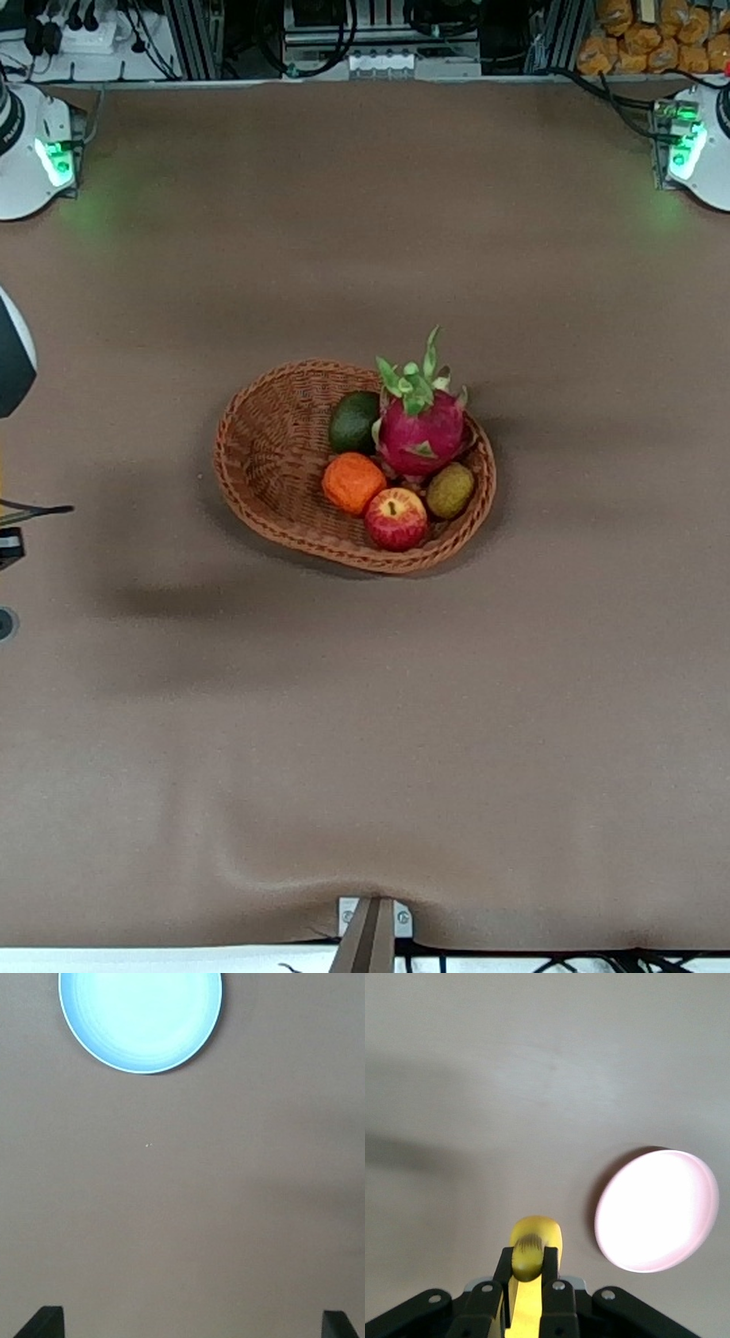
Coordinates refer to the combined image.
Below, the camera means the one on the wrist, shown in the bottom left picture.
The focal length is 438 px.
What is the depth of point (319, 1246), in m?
0.639
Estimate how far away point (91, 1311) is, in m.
0.677
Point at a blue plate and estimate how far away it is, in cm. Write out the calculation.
Position in the image: (140, 986)
Endpoints: (59, 986), (222, 986)
Apparent size = 222 - 59 = 163 px
Physical size ≈ 19.7 cm
Depth = focal length * physical size / apparent size = 438 * 19.7 / 163 = 52.9 cm
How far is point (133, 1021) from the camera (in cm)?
54.6
